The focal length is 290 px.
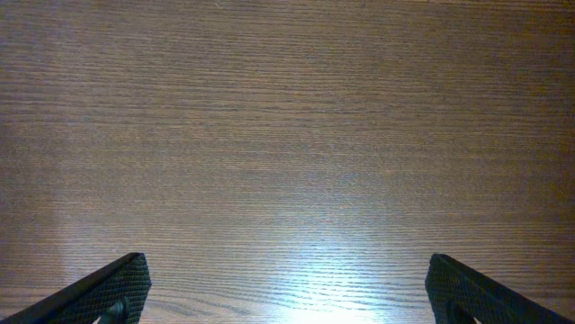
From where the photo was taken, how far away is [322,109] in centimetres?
24.5

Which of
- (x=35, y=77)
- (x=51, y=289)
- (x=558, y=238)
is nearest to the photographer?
(x=35, y=77)

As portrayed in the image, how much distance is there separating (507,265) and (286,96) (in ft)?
0.86

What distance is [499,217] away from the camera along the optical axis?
269mm

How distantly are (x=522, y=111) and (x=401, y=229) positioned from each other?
15.0cm

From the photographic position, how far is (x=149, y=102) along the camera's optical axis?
235 mm

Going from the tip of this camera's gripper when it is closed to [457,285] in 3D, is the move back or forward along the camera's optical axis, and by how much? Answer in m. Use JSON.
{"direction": "back", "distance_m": 0.017}

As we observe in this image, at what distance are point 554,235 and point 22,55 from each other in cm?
48.7

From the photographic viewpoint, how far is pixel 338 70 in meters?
0.24

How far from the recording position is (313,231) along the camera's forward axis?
0.26 m

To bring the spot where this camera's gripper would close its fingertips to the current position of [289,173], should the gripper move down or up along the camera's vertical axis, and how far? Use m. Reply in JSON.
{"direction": "up", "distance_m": 0.024}

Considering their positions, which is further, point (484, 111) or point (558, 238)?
point (558, 238)

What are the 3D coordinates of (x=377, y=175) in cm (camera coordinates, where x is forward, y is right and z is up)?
(25.5, 8.1, -1.2)

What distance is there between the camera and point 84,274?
0.25 m

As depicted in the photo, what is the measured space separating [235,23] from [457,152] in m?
0.22

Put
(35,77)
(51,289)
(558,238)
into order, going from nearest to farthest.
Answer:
(35,77), (51,289), (558,238)

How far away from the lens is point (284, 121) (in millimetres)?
244

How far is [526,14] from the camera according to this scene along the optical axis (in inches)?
9.63

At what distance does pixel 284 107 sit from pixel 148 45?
0.387 ft

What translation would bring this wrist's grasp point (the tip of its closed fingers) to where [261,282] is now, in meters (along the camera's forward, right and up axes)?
(0.168, -0.021, -0.074)

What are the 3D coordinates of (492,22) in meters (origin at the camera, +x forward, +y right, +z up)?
(0.244, 0.176, 0.117)

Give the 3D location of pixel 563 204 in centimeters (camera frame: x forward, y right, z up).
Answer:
(27.1, 26.1, -4.1)

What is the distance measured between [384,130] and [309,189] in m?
0.08

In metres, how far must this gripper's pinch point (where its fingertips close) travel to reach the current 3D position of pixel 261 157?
0.16

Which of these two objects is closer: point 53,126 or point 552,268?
point 53,126

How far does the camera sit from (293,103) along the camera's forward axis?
0.24 meters
